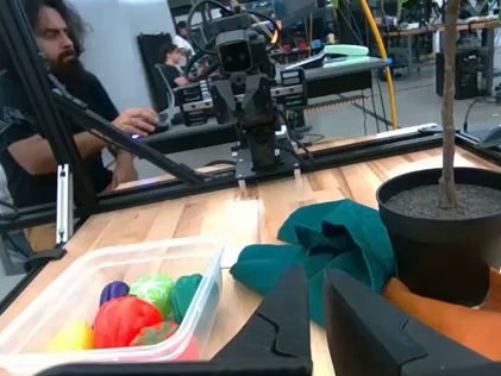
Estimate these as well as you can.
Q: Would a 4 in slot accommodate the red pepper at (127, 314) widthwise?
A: yes
